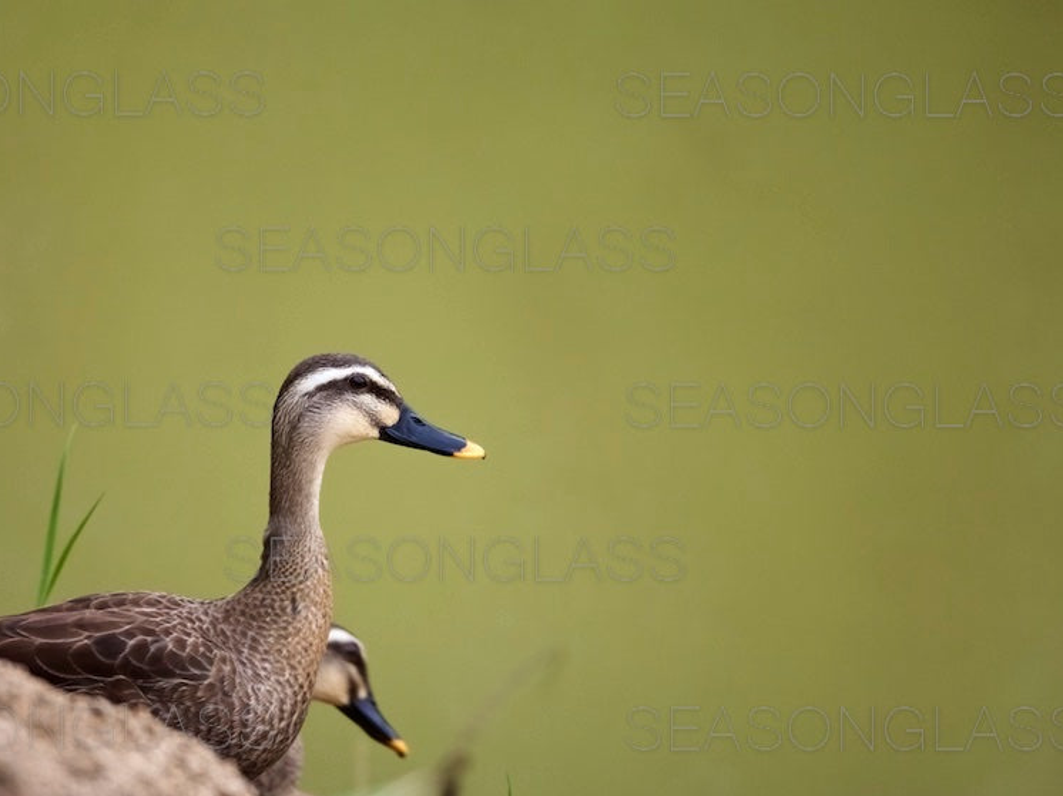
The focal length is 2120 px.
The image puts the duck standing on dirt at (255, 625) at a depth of 111.9cm.
